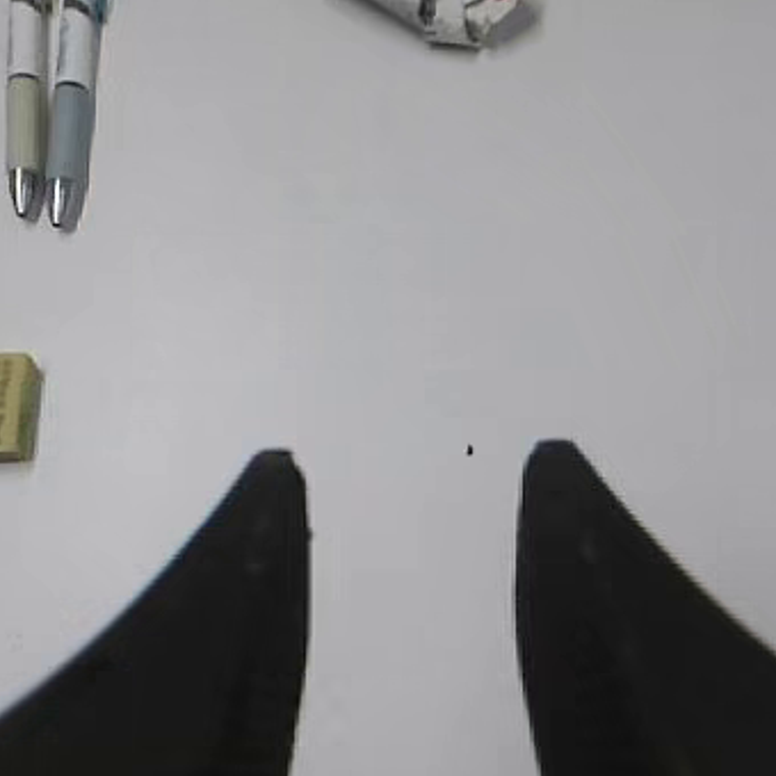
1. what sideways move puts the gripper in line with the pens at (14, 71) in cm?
left by 12.9 centimeters
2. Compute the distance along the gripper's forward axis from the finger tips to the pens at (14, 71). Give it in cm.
27.7 centimeters
